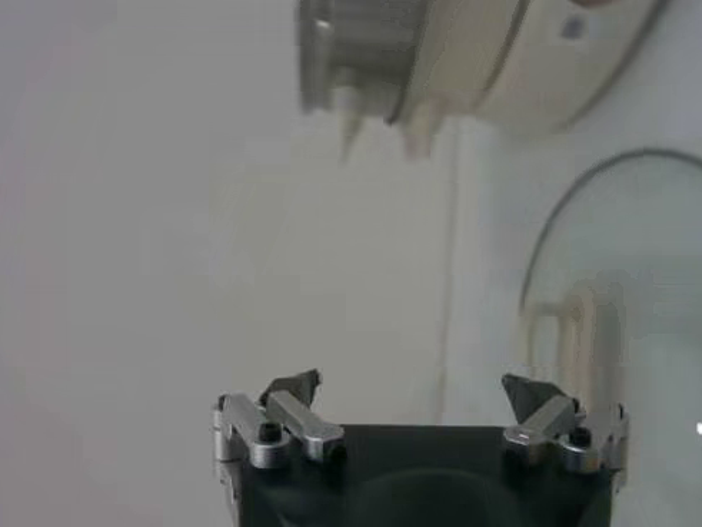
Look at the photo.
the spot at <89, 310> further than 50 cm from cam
yes
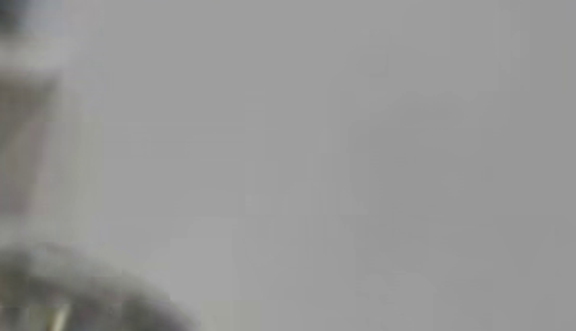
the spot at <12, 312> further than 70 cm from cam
no
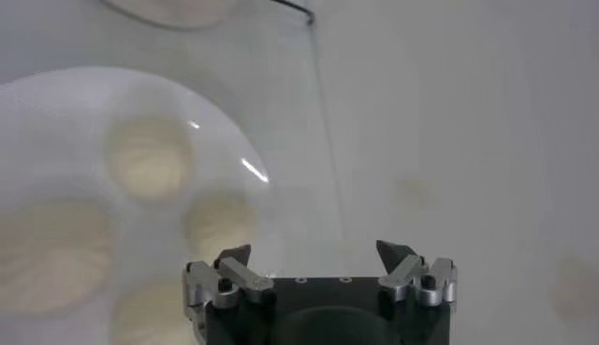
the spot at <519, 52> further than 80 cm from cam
no
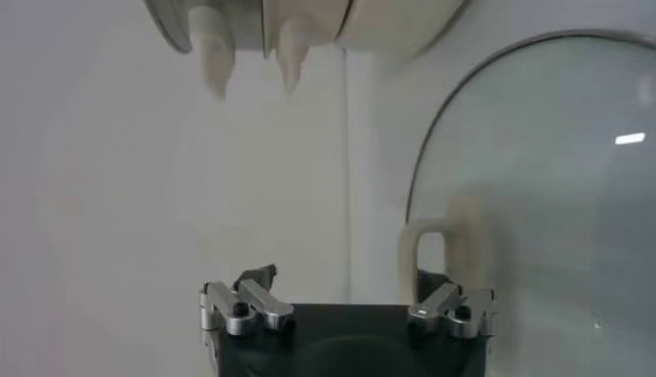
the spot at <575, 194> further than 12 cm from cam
yes
